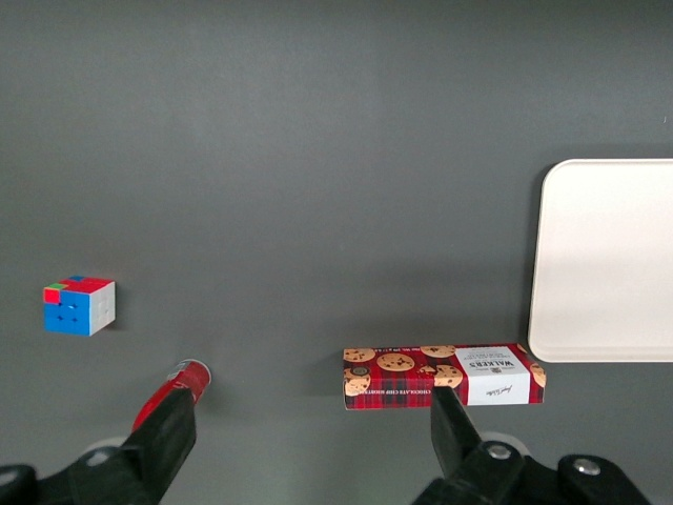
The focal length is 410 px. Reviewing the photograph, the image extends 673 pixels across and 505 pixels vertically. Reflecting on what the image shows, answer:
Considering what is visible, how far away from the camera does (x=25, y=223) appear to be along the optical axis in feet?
1.683

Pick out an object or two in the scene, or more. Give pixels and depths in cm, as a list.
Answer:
- red cookie box (442,376): 46.8 cm
- tray (610,263): 52.7 cm

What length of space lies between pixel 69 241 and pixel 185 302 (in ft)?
0.538

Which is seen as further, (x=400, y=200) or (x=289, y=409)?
(x=289, y=409)

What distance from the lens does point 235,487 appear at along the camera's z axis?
0.593 metres

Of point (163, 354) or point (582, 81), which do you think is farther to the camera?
point (163, 354)

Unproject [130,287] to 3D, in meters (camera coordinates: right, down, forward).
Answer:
(-0.272, 0.039, 0.530)

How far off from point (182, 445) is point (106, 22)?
521 mm

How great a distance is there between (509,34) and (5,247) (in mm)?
674

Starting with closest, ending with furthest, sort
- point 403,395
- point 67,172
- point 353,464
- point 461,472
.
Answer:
point 461,472 < point 403,395 < point 67,172 < point 353,464

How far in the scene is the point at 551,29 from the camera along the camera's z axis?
0.472 meters

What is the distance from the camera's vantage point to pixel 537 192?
0.510 meters

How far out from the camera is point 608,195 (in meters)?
0.508

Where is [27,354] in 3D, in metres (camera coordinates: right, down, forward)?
(-0.420, 0.129, 0.546)

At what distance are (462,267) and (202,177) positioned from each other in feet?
1.143

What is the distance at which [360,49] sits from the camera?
476 millimetres

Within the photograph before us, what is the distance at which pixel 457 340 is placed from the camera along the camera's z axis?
550mm

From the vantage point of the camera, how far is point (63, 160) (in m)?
0.499
